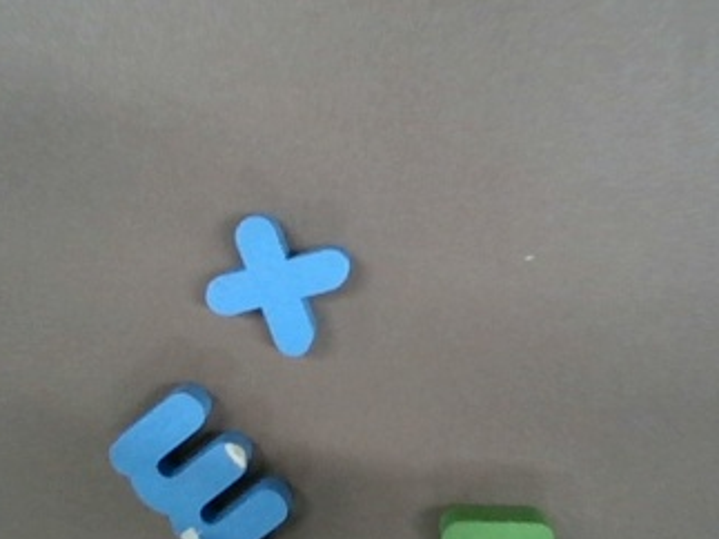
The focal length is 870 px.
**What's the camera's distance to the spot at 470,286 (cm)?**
roughly 18.3 centimeters

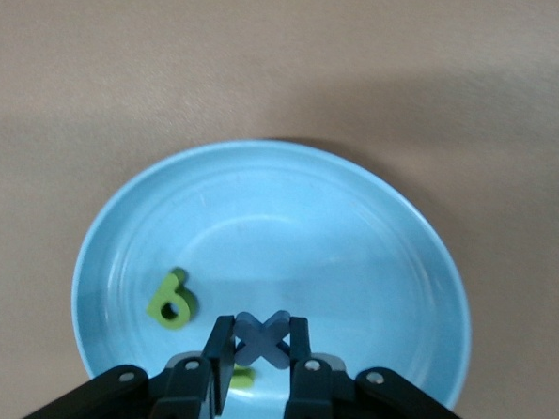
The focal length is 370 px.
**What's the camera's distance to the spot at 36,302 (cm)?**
roughly 22.6 centimeters

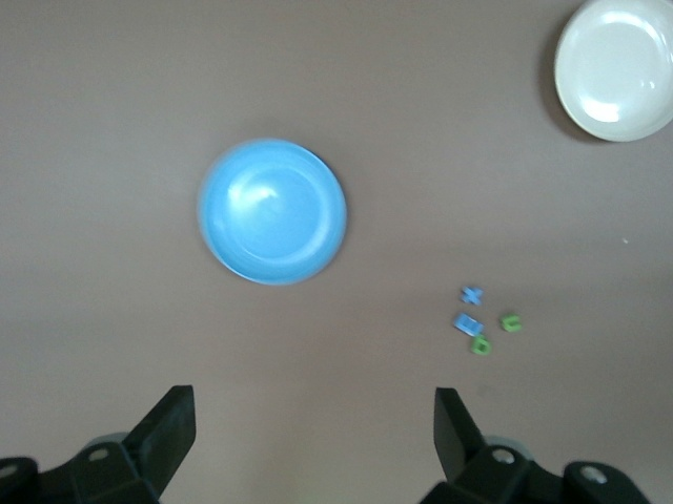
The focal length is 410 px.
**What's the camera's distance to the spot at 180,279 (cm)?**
roughly 60.2 centimeters

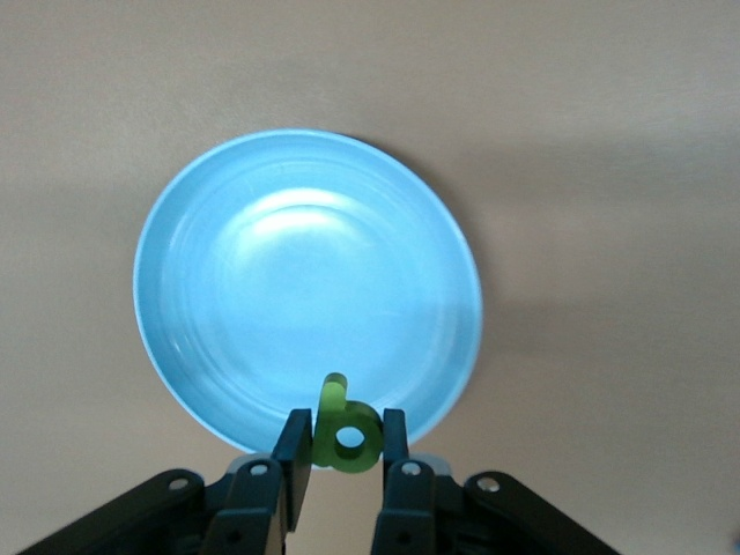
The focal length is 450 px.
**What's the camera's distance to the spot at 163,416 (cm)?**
roughly 31.3 centimeters

